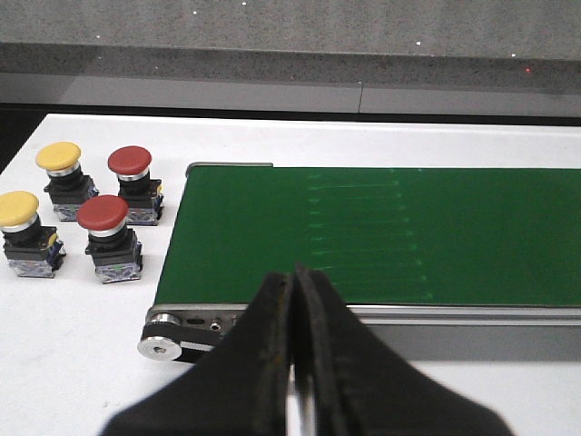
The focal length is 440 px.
[request] What's the camera depth reading for the spot at pixel (x=551, y=285) in centimetres? Number only.
[reply] 31.7
[request] I'd like the distance from the camera to the spot at pixel (x=565, y=54). (in centimetres) Number only.
[reply] 52.8
[request] Of the two, the spot at pixel (x=20, y=399) and the spot at pixel (x=251, y=352), which one is farther back?
[reply] spot at pixel (x=20, y=399)
[request] Checking: how far is the spot at pixel (x=20, y=399) from the spot at pixel (x=559, y=299) in centimetres? Number only.
[reply] 38.5
[request] Camera distance of the spot at pixel (x=484, y=49) in centimetres? Number only.
[reply] 53.4
[request] Estimate depth: the spot at pixel (x=380, y=316). (in centimetres) Number only.
[reply] 30.7
